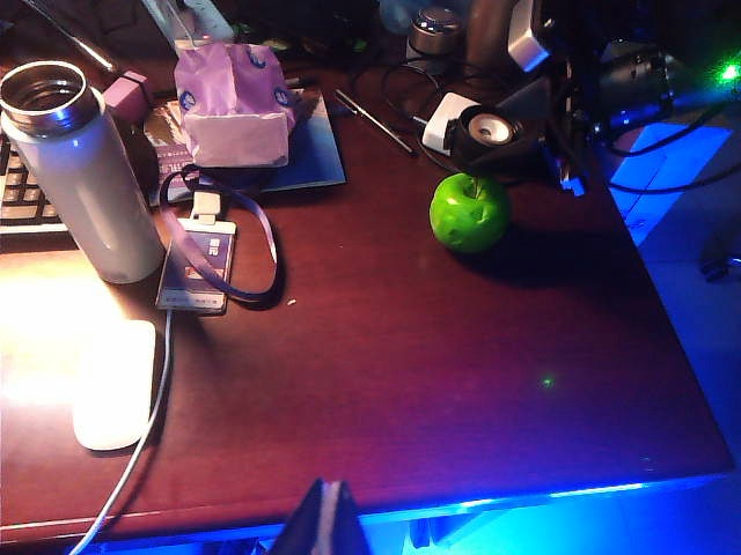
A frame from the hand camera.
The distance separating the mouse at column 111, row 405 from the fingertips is 15.7 in.
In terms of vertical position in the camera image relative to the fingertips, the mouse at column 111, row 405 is further up.
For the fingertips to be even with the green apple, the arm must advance 16.0 in.
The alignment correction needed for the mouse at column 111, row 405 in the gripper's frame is 8.3 in left and 8.6 in down.
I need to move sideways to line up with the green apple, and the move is 3.6 in right.
